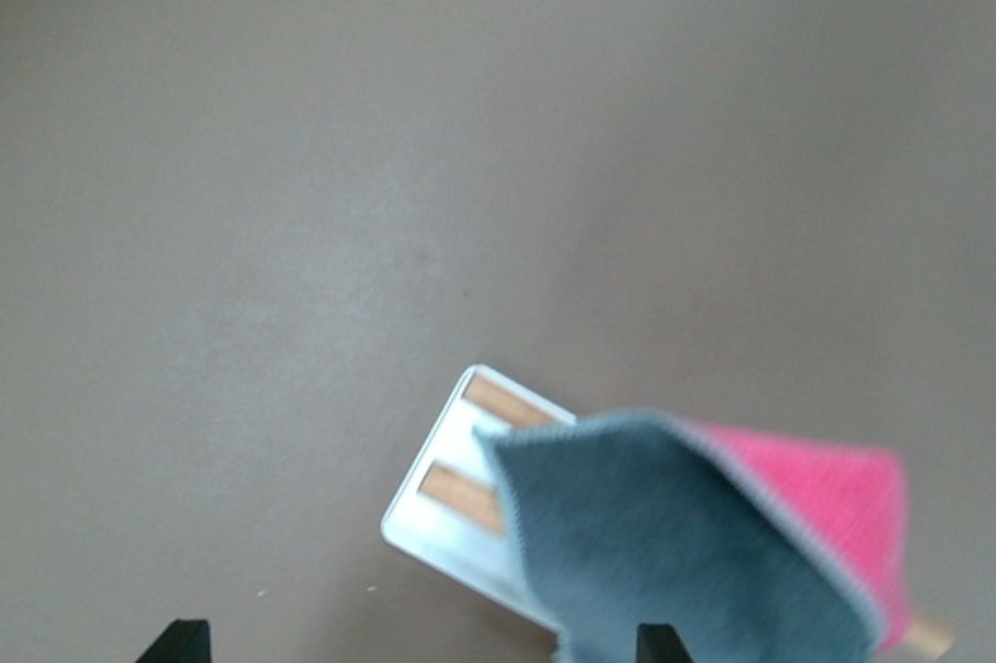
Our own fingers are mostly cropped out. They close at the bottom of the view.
For alignment with the towel at (690,561), the direction of travel is right.
